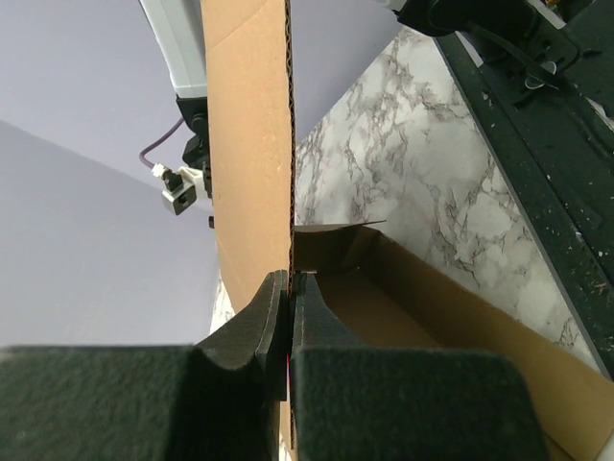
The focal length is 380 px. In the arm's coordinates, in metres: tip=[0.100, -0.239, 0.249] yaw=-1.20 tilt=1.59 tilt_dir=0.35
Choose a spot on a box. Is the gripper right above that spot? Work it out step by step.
Box: pixel (395, 302)
Spot straight below the gripper: (579, 397)
Gap right in the image ≈ -0.141 m
Gap up in the image ≈ 0.143 m
Image right, in the arm's axes = (cos(yaw), sin(yaw)) = (cos(-1.20), sin(-1.20)) = (0.362, -0.932)
Image up, in the arm's axes = (-sin(yaw), cos(yaw)) = (0.932, 0.362)
Move = gap right × image right + gap up × image up = -0.141 × (0.362, -0.932) + 0.143 × (0.932, 0.362) = (0.082, 0.183) m
Target = tip + move = (0.100, -0.239) + (0.082, 0.183) = (0.182, -0.056) m
Distance to move = √(0.082² + 0.183²) = 0.201 m
Lined up (within 0.02 m)? 0.201 ≥ 0.02, so no
